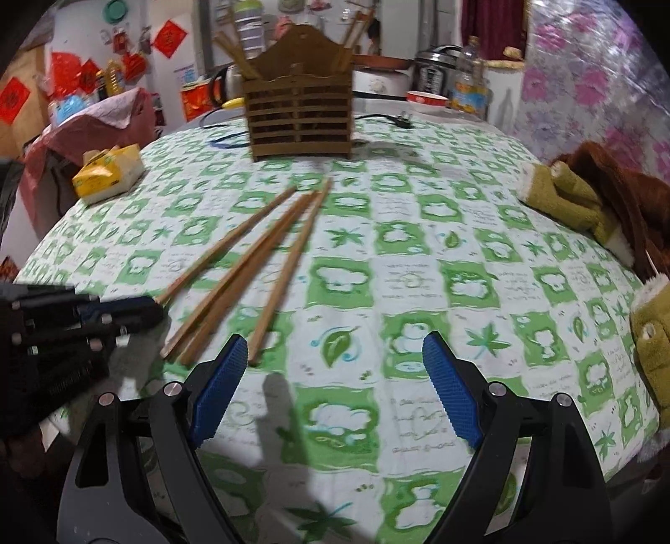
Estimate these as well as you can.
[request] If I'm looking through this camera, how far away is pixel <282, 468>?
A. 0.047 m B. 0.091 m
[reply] B
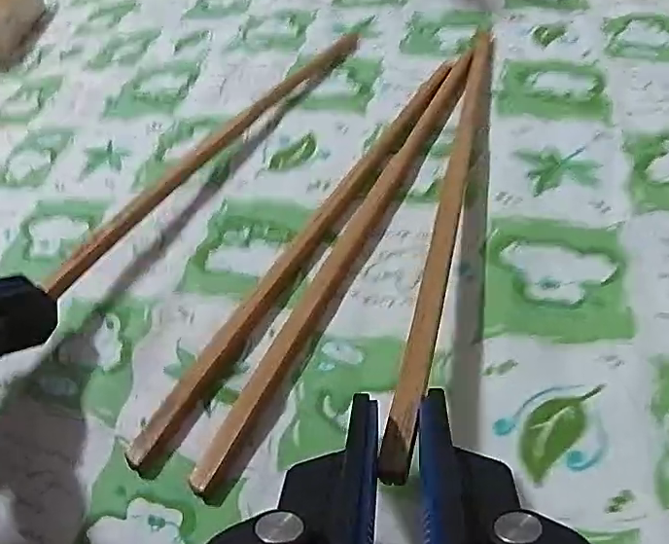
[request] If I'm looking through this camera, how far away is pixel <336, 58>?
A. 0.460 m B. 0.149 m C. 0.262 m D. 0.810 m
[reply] C
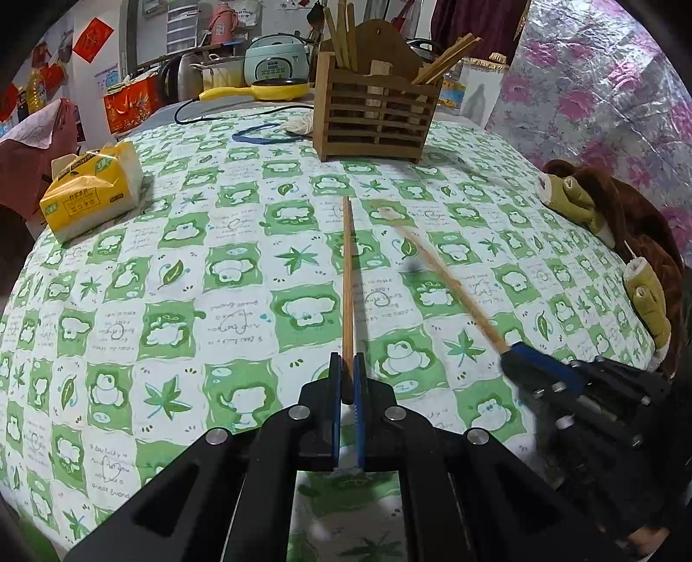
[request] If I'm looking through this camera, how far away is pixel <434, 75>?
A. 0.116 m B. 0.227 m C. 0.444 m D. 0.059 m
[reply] B
